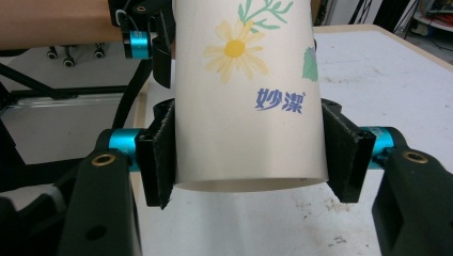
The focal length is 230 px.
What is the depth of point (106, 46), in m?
1.930
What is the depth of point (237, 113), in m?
0.076
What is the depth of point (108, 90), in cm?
142.0
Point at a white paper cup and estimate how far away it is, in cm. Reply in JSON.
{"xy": [250, 130], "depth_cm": 7.5}
